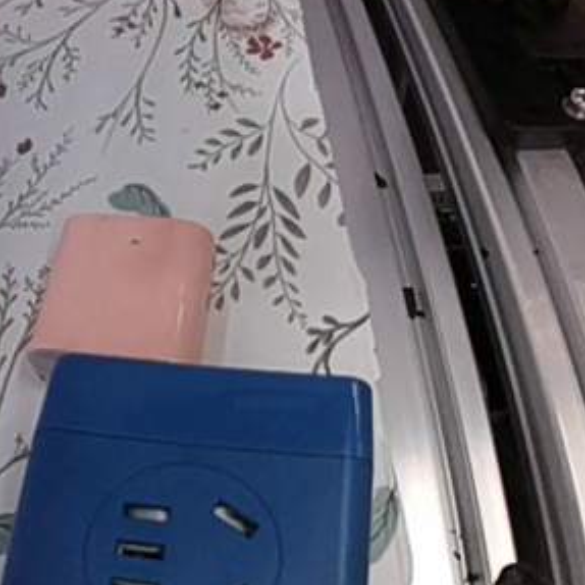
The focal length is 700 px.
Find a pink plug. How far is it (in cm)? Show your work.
Position in the image: (131, 290)
Opposite edges: (43, 294), (210, 294)
Size in pixels = 210 - 43 = 167 px
Real size: about 4.3 cm
Depth = focal length * real size / size in pixels = 700 * 4.3 / 167 = 18.0 cm
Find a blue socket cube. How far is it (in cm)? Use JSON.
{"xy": [180, 543], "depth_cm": 10.2}
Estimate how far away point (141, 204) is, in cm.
22.1
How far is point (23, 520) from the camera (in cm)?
10.7
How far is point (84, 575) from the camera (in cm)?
10.0
